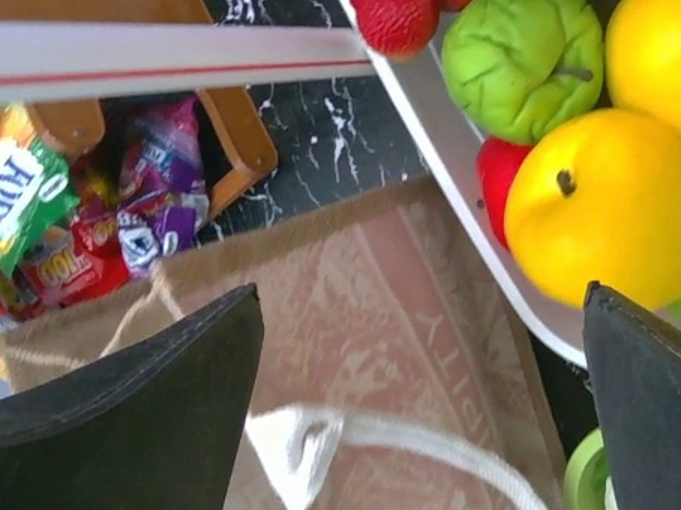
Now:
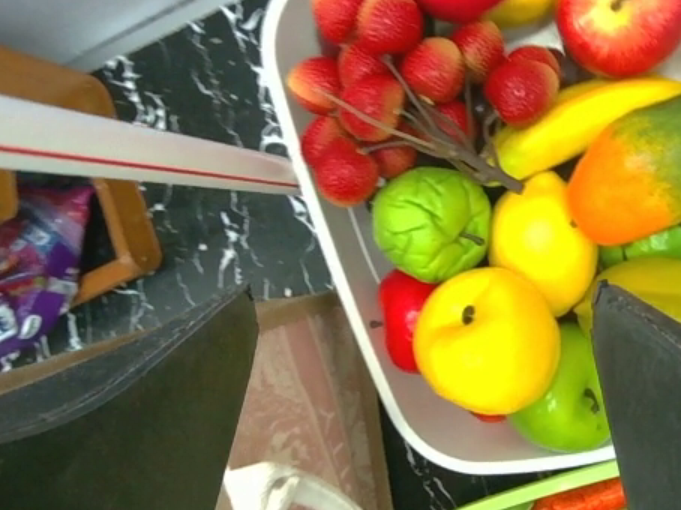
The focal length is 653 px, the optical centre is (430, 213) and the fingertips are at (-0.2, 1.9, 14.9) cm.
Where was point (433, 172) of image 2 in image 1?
out of view
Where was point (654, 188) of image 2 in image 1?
out of view
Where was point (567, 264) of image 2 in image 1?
out of view
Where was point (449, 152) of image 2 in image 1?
out of view
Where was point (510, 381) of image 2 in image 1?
[635, 273]
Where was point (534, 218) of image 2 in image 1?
[659, 25]
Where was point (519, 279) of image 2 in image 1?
[645, 123]
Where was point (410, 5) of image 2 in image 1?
out of view
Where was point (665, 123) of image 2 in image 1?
out of view
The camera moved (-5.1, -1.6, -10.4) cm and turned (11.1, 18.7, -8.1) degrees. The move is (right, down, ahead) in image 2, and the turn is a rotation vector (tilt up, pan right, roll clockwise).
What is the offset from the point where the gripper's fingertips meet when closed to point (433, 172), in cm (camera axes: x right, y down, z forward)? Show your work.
Match in image 1: out of view, so can't triangulate
Depth by eye: about 37.9 cm
Right of the camera = (x - centre x) * depth / focal length = (433 - 430) * 37.9 / 653 = 0.2 cm
Down from the camera = (y - centre y) * depth / focal length = (172 - 213) * 37.9 / 653 = -2.4 cm
Offset = (right, down, depth) - fingertips = (0.2, -2.4, 37.9) - (-0.2, 1.9, 14.9) = (0.4, -4.3, 23.0) cm
Between the fingers? no
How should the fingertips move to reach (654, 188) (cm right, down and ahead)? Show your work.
Match in image 1: out of view, so can't triangulate
Depth by eye: about 32.7 cm
Right of the camera = (x - centre x) * depth / focal length = (654 - 430) * 32.7 / 653 = 11.2 cm
Down from the camera = (y - centre y) * depth / focal length = (188 - 213) * 32.7 / 653 = -1.3 cm
Offset = (right, down, depth) - fingertips = (11.2, -1.3, 32.7) - (-0.2, 1.9, 14.9) = (11.4, -3.2, 17.8) cm
Between the fingers? no
